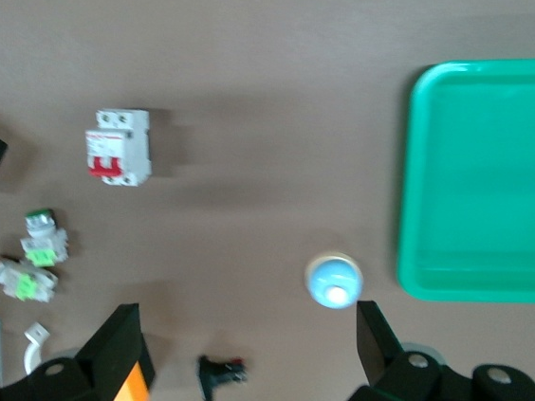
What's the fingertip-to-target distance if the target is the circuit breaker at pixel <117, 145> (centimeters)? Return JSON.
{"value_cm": 25.2}
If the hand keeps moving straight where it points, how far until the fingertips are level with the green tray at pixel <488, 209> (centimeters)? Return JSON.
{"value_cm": 24.9}
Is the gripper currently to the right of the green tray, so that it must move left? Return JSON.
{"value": false}
